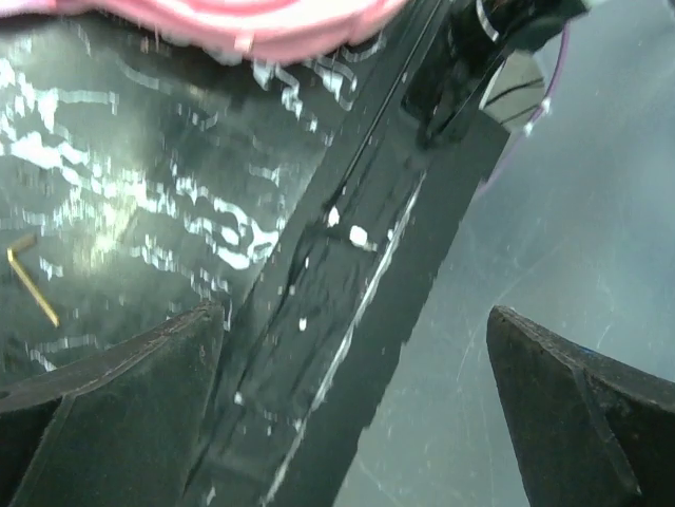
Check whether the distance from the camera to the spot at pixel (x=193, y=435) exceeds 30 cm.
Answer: nope
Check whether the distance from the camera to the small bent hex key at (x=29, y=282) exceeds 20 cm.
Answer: yep
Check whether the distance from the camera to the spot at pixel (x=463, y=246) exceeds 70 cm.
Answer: nope
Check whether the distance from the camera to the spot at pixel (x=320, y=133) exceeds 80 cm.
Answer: nope
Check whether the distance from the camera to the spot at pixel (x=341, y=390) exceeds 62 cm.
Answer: nope
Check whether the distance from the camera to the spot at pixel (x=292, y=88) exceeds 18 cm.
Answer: yep
